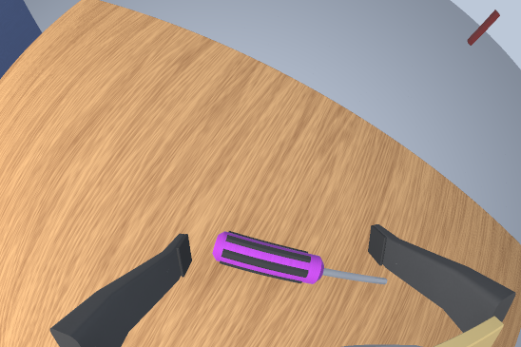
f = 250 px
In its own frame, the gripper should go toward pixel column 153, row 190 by 0.08m to the left and 0.02m up.
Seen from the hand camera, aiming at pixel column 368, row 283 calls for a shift down.
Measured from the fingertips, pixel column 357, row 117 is 0.12m away.
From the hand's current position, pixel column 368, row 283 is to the right.
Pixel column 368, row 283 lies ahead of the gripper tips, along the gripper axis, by 0.01m.
